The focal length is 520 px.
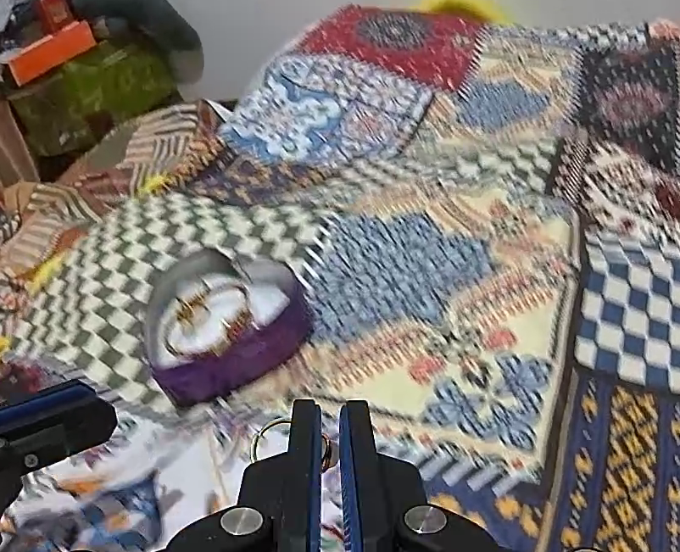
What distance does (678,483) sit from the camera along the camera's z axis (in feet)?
0.599

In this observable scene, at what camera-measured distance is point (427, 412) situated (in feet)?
0.722

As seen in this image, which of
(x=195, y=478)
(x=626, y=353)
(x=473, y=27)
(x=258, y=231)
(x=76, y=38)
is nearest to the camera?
(x=195, y=478)

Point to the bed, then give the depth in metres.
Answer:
[675, 321], 0.247 metres

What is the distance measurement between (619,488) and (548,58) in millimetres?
613

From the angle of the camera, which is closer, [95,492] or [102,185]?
[95,492]

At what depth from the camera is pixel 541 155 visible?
407 mm

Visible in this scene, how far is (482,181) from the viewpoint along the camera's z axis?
1.264 ft

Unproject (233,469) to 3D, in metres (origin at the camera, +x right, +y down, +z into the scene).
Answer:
(-0.045, 0.083, 0.212)

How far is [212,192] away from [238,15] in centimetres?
134.8

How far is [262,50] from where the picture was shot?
1.602m

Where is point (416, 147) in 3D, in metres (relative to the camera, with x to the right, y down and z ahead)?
(0.083, -0.138, 0.548)

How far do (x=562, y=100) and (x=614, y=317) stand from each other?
0.439 meters

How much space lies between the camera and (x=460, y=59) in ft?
2.139

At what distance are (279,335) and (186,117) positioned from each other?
0.936 metres

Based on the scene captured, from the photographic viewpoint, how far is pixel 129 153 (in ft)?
3.593

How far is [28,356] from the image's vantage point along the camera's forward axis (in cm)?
34.8

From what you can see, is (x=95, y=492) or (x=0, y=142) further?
(x=0, y=142)
